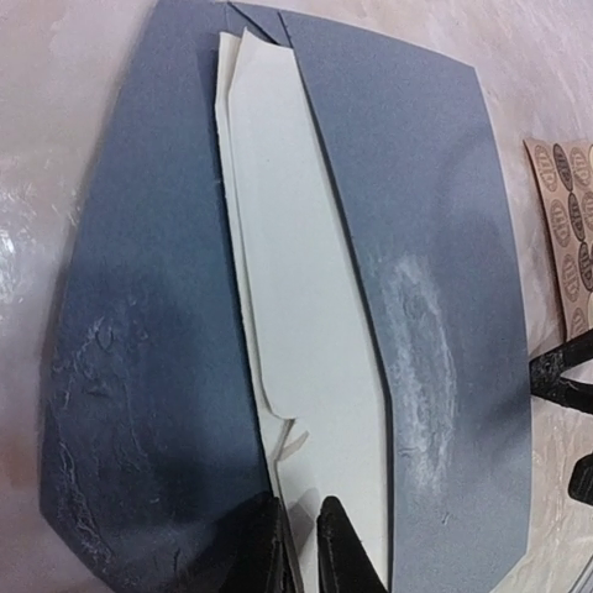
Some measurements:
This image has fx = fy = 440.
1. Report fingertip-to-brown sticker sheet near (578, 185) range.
22.8 centimeters
